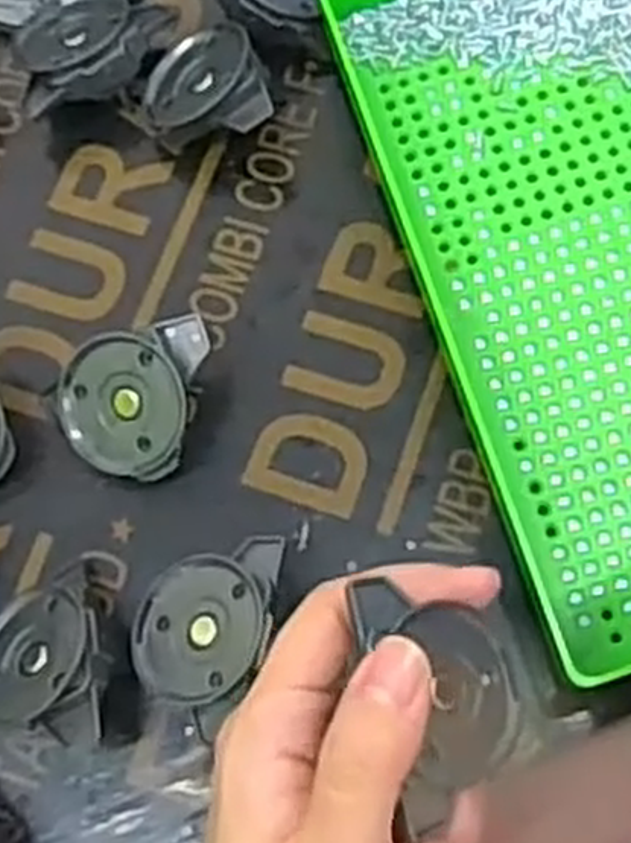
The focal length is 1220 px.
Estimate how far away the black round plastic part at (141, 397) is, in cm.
38.3
